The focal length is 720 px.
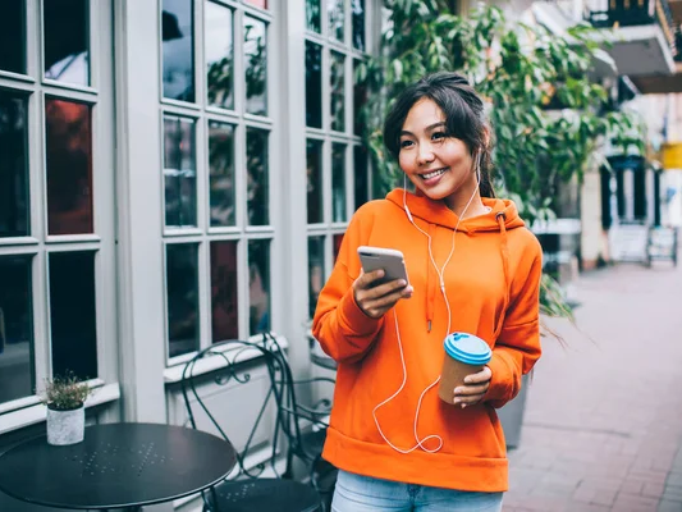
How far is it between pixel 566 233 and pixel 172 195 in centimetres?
1320

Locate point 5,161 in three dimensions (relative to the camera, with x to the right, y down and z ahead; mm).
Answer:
(-1148, -322, 2505)

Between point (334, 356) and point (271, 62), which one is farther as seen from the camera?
point (271, 62)

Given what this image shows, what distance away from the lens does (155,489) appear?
212cm

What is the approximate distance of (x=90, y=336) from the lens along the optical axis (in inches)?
112

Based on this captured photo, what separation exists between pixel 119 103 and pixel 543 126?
8.74 ft

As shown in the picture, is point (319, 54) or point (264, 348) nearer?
point (264, 348)

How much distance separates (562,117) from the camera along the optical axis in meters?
4.64

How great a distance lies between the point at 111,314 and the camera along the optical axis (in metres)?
2.91

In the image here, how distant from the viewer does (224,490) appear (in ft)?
9.49

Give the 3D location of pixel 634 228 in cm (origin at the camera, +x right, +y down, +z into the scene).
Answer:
(763, -72, 1868)

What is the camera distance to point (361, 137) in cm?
445

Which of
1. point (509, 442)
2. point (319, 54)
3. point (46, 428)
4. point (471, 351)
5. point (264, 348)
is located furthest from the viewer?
point (509, 442)

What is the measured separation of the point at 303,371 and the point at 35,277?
1.76 meters

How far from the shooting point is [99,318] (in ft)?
9.38

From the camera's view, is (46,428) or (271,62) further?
(271,62)

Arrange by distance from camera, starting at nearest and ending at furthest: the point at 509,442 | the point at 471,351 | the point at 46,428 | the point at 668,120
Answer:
the point at 471,351
the point at 46,428
the point at 509,442
the point at 668,120

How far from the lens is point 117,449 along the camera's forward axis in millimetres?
2431

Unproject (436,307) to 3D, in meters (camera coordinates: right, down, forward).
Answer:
(0.23, 0.13, 1.75)

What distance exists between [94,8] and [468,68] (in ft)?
7.55

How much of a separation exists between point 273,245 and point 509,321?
7.03ft

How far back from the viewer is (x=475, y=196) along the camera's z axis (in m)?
1.91

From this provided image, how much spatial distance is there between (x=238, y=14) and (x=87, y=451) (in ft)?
7.13
